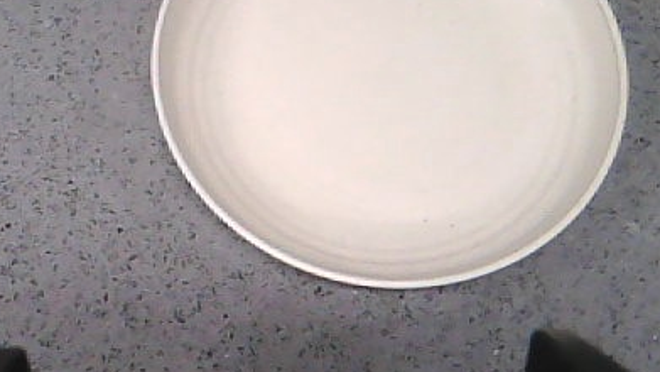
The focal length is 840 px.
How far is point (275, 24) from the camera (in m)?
0.373
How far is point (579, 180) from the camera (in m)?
0.333
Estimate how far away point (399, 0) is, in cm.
37.9
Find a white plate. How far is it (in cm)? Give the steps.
Pixel: (389, 68)
Edge pixels: (152, 76), (627, 76)
Size in pixels = 627 - 152 = 475 px
True size ≈ 19.3 cm
Depth = focal length * true size / size in pixels = 840 * 19.3 / 475 = 34.1 cm
